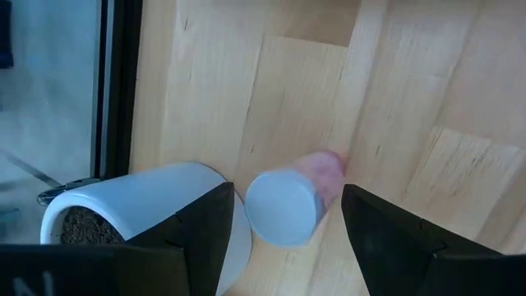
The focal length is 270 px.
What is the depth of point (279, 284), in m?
0.176
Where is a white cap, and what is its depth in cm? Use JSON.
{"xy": [283, 205], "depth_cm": 9.3}
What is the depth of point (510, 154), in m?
0.110
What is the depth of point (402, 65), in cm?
12.2
